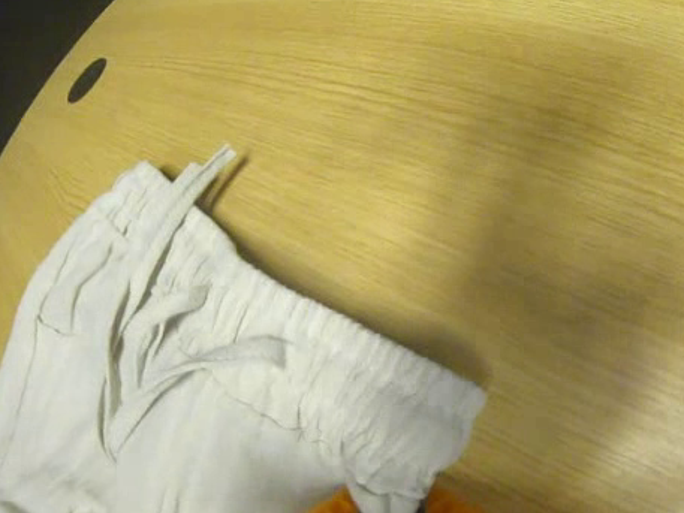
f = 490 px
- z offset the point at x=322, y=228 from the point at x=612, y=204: 5 centimetres
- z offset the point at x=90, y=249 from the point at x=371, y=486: 11 centimetres
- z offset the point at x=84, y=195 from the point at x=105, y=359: 8 centimetres
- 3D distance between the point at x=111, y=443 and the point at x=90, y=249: 12 centimetres
